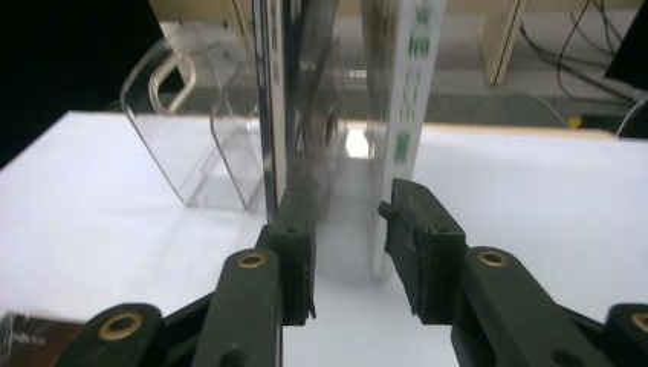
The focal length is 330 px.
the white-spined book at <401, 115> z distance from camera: 159 mm
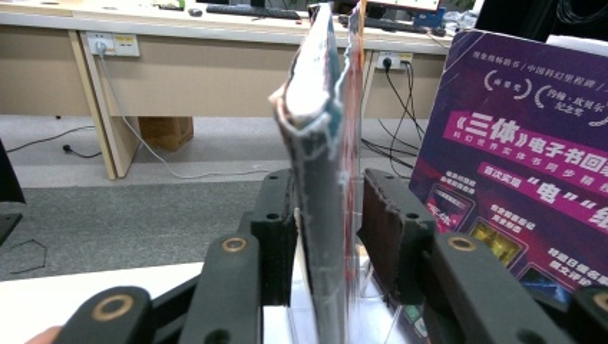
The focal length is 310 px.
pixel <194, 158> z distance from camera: 1741 mm
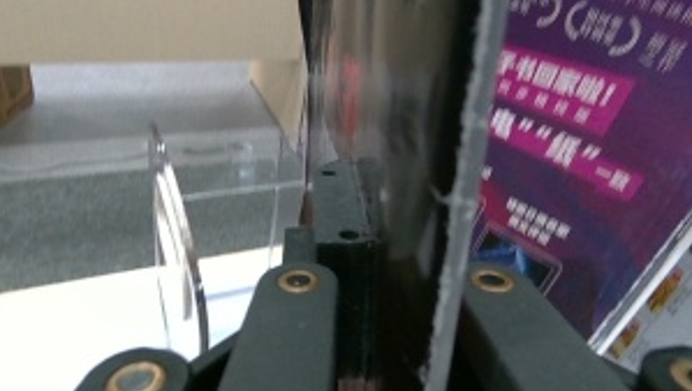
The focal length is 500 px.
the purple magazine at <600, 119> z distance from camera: 196 mm
